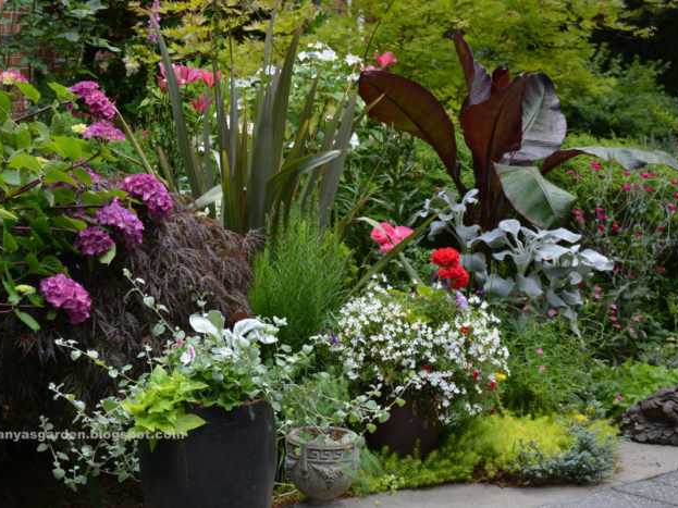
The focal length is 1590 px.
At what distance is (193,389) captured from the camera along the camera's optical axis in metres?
5.49

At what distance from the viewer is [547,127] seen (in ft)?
38.7

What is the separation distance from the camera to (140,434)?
5302 mm

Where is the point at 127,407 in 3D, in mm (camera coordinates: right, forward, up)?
(-705, 5294, -513)

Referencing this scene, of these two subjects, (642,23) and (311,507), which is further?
(642,23)

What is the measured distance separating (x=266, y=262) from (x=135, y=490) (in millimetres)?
1435

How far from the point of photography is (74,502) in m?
6.75

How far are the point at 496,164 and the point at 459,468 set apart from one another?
3.45 m

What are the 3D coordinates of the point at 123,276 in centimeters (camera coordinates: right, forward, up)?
(-85, 623, -9)

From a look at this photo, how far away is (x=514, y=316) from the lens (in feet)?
33.9

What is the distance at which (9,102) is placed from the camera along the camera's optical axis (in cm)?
619

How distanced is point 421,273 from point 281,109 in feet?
6.48

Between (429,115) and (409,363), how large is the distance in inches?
143

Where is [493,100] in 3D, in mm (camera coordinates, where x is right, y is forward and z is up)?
(1013, 10403, 1006)

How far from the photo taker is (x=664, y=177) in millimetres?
12332

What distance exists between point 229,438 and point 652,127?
46.2 ft

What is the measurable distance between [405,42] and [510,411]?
5992 millimetres

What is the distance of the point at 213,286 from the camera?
6.65 meters

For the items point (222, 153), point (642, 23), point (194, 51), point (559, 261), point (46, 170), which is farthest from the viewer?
point (642, 23)

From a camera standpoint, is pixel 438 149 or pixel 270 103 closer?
pixel 270 103

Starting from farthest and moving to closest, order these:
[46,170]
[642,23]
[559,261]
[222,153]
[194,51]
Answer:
[642,23]
[194,51]
[559,261]
[222,153]
[46,170]

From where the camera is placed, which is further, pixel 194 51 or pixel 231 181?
pixel 194 51

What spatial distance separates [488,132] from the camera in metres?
10.8
